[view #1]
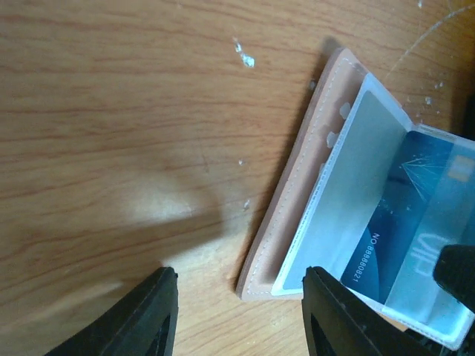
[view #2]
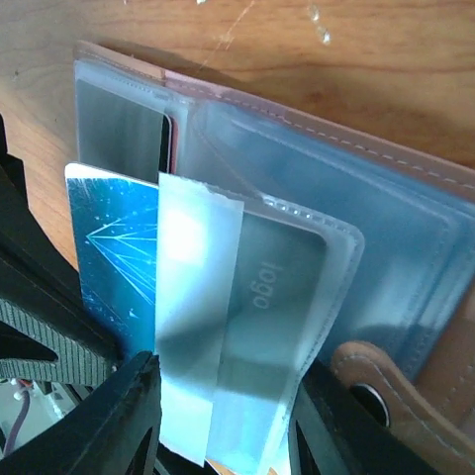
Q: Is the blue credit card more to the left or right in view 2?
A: Left
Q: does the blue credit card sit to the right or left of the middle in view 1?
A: Right
